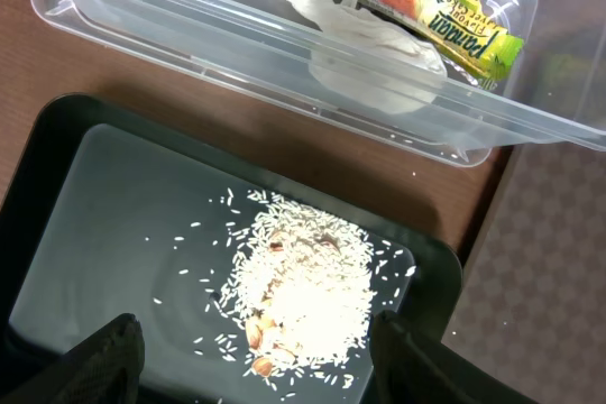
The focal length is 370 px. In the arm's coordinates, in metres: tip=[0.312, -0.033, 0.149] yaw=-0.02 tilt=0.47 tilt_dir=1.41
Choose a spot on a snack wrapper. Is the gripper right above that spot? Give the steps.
Snack wrapper: pixel (470, 38)
Where the gripper would land: (235, 254)
Error right in the picture: about 0.155 m
Error up in the picture: about 0.146 m
Picture right, in the arm's axes = (cos(yaw), sin(yaw)) = (cos(-0.02), sin(-0.02)) = (1.000, -0.020)
Picture up, in the arm's axes = (-sin(yaw), cos(yaw)) = (0.020, 1.000)
Move = error right * picture right + error up * picture up = 0.155 * (1.000, -0.020) + 0.146 * (0.020, 1.000) = (0.158, 0.143) m
Target = tip + move = (0.312, -0.033) + (0.158, 0.143) = (0.470, 0.110) m
Length of the move = sqrt(0.158^2 + 0.143^2) = 0.213 m
Lined up (within 0.02 m)? 0.213 >= 0.02, so no
